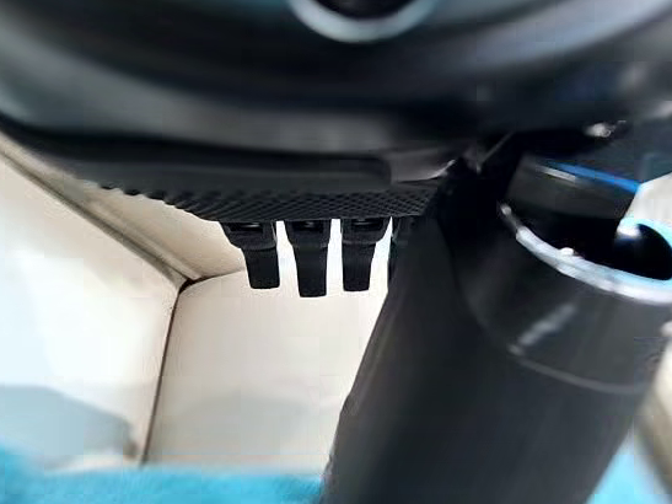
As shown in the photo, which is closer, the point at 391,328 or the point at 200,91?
the point at 200,91

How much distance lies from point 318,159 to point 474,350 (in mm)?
41

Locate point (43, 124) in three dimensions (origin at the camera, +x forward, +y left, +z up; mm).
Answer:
(57, 44, 19)

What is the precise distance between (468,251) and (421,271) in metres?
0.010

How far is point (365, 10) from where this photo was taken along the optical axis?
1.75 inches

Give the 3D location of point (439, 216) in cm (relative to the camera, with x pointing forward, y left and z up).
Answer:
(6.7, -1.8, 0.6)

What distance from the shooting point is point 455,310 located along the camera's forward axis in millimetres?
63

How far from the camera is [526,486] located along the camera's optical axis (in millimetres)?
65

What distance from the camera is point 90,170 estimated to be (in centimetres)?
6.2

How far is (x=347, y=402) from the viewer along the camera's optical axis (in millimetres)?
95

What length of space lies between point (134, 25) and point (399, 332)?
0.210 ft

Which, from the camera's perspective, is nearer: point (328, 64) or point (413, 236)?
point (328, 64)

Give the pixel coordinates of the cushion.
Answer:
(50, 484)

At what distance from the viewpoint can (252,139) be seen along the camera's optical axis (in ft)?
0.189

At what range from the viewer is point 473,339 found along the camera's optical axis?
2.43 inches

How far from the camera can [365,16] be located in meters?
0.045

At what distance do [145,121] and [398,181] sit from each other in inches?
1.71
